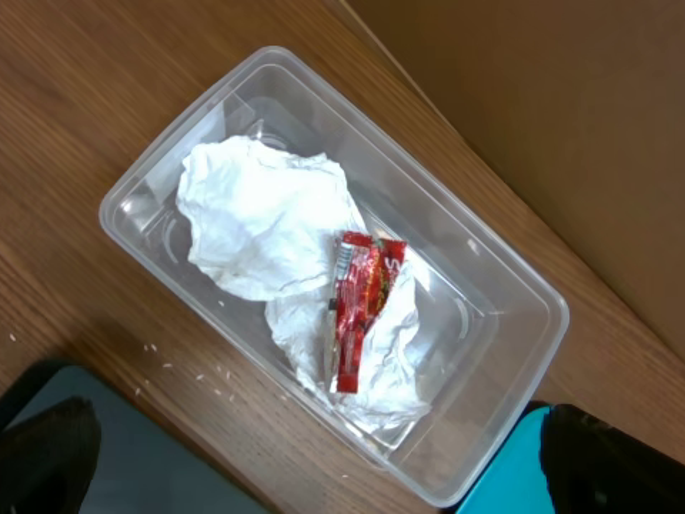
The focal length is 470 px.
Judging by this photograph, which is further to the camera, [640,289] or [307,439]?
[640,289]

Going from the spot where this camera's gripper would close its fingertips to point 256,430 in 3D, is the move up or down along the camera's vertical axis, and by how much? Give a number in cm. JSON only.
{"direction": "down", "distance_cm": 11.4}

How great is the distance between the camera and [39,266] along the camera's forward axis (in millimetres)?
369

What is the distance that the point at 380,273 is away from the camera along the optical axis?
402mm

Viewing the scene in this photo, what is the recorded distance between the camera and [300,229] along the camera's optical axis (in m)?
0.40

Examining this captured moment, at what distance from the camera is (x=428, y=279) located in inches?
17.86

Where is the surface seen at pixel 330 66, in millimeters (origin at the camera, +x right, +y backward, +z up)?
(-13, -470, 193)

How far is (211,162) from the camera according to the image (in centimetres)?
36.5

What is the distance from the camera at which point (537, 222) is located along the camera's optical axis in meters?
0.51

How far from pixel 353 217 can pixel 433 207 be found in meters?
0.07

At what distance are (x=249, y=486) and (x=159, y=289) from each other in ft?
0.60

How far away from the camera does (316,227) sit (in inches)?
15.99

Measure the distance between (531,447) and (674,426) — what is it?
17.9cm

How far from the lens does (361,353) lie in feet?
1.29

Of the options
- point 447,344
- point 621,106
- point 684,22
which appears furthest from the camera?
point 447,344

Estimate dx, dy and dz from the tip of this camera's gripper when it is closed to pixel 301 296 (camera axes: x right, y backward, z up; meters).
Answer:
(-0.030, -0.302, 0.000)

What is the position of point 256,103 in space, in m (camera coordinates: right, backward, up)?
(-0.078, -0.411, 0.137)

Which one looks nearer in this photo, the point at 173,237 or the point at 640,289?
the point at 173,237

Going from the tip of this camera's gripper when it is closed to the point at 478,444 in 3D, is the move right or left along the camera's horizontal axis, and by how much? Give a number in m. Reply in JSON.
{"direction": "right", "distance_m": 0.104}

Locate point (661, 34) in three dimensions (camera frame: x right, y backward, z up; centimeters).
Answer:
(20.9, -31.1, 14.6)

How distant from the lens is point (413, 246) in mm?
452

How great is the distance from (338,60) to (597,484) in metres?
0.46

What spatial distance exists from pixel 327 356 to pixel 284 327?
0.148ft

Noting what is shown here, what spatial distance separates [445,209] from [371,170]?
0.08 metres

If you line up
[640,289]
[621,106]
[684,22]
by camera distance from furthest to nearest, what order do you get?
[640,289] → [621,106] → [684,22]

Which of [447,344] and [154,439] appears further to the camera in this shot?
[447,344]

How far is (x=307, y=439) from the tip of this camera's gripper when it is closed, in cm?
33.3
